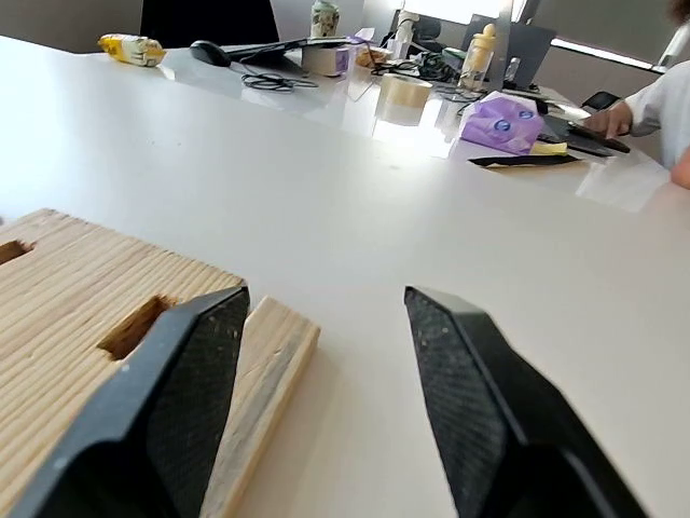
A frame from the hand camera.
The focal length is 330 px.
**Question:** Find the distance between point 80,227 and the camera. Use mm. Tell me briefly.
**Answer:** In this image, the depth of point 80,227 is roughly 175 millimeters.

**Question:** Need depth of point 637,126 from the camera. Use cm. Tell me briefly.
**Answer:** Relative to the camera, point 637,126 sits at a depth of 80.2 centimeters.

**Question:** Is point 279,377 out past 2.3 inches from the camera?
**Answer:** yep

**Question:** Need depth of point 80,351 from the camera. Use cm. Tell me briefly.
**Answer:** The estimated depth of point 80,351 from the camera is 12.2 centimeters.

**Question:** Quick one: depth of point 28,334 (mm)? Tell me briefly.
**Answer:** Point 28,334 is at a depth of 123 millimeters.

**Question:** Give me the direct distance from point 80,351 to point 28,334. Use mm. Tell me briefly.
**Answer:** Going straight from point 80,351 to point 28,334 covers 23 millimeters.

